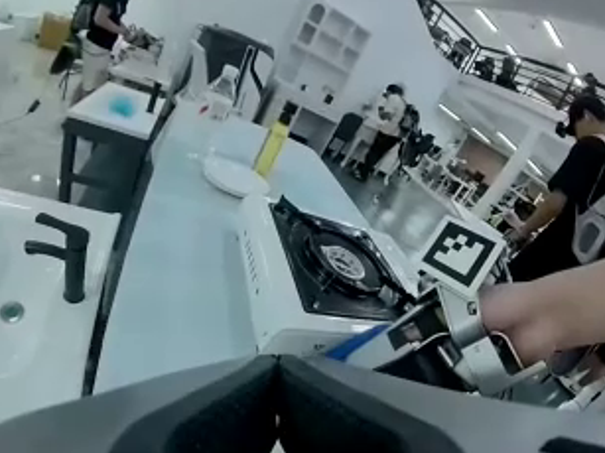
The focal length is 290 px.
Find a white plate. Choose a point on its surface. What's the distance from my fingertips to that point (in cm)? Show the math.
Where the fingertips would meet: at (293, 346), depth ≈ 11.0 cm
White plate: at (227, 174), depth ≈ 65.2 cm
Forward = object depth - fingertip depth = 65.2 - 11.0 = 54.2 cm
Right of the fingertips ≈ -11.0 cm
Down from the fingertips ≈ -13.6 cm
Distance = √(forward² + right² + down²) = √(54.2² + (-11.0)² + (-13.6)²) = 57.0 cm
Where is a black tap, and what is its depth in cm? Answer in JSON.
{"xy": [73, 249], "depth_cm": 47.4}
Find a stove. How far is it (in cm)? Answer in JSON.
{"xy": [324, 280], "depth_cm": 37.1}
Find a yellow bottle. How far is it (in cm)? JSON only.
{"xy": [274, 140], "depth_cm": 71.3}
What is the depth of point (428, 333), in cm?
25.3
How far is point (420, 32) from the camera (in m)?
3.759
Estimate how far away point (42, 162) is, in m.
2.059
